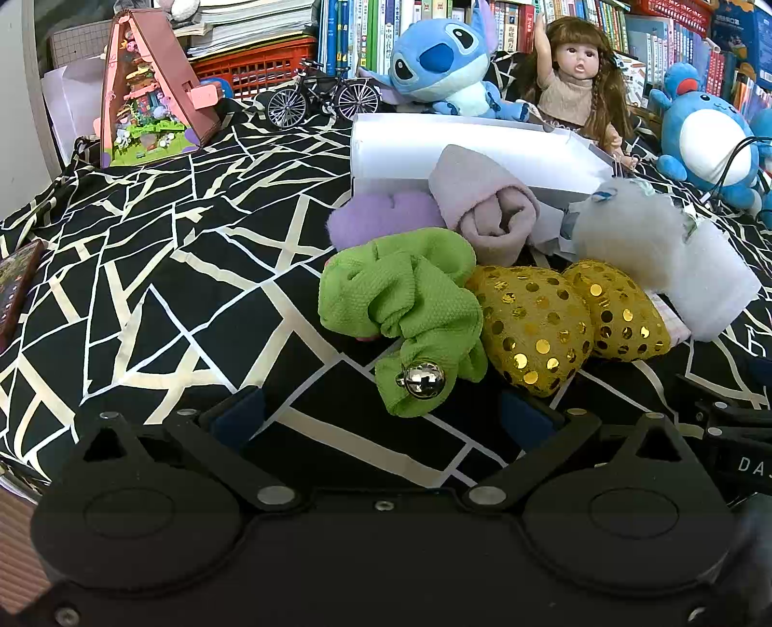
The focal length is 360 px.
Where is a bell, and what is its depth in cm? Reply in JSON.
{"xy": [422, 379], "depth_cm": 12.3}
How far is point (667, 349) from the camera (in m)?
0.150
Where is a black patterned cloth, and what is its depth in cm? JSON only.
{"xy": [175, 290], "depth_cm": 20.3}
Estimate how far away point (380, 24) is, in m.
0.461
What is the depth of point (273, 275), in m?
0.215
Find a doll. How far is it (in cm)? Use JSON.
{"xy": [572, 74], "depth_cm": 40.2}
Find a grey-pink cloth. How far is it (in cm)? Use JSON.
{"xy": [483, 203], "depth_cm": 18.5}
